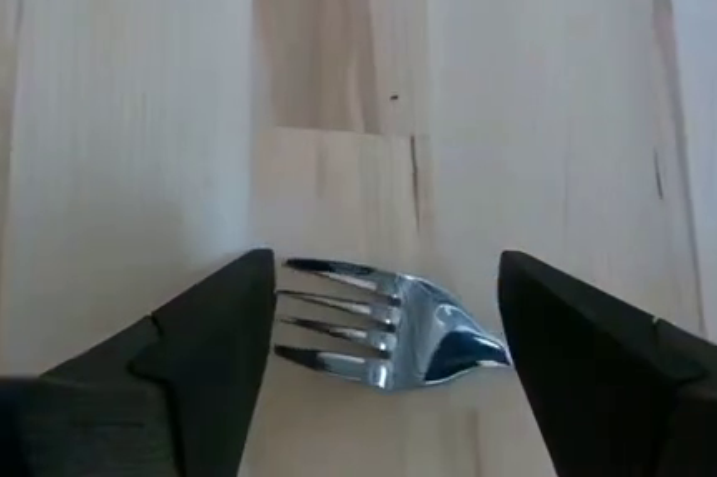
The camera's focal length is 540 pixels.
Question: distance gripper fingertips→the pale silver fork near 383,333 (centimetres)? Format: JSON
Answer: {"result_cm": 1.3}

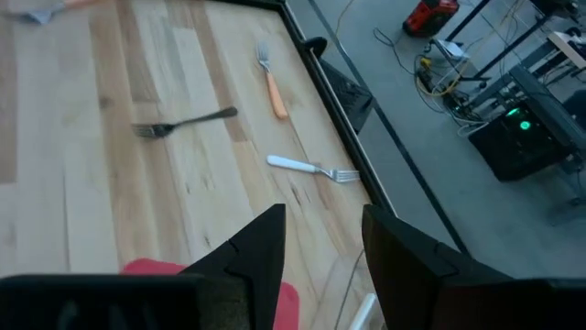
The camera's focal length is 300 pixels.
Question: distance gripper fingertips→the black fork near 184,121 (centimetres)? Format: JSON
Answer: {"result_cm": 41.1}

